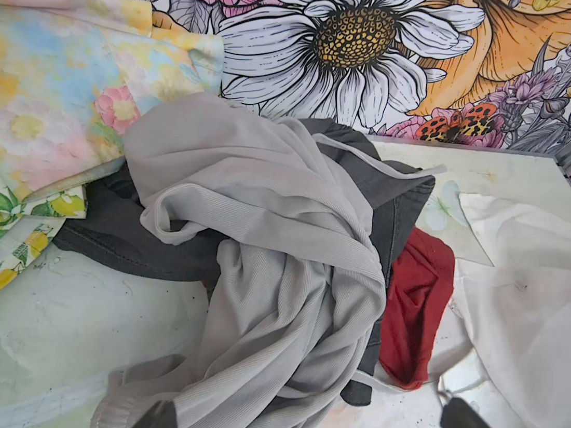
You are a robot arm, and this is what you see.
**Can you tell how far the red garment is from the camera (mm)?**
378

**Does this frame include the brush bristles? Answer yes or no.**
no

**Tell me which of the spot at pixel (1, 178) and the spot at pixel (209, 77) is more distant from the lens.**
spot at pixel (209, 77)

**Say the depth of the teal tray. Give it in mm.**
can't see any teal tray

